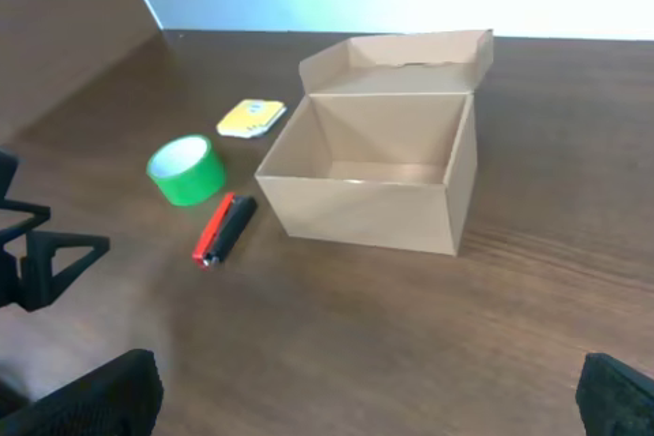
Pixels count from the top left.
Width across the green tape roll located at (191, 188), please. Tell me briefly.
Answer: Around 0.081 m across.
Depth reading at the green tape roll located at (191, 188)? Tell me briefly.
Answer: 0.574 m or so.
